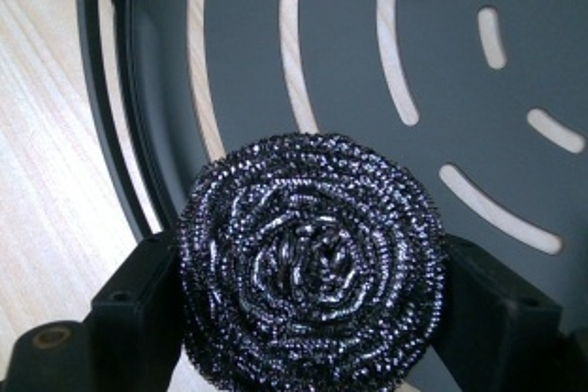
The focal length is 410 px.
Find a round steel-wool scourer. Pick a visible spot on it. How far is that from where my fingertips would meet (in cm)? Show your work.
Where the fingertips would meet: at (295, 257), depth ~ 11.2 cm
Round steel-wool scourer: at (311, 234), depth ~ 7.3 cm
Forward = object depth - fingertip depth = 7.3 - 11.2 = -3.9 cm
Right of the fingertips ~ 0.0 cm
Down from the fingertips ~ -0.7 cm
Straight-line distance = sqrt(forward**2 + right**2 + down**2) = sqrt((-3.9)**2 + 0.0**2 + (-0.7)**2) = 4.0 cm
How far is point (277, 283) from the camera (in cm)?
7.4
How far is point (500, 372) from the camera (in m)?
0.068
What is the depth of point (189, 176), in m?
0.173
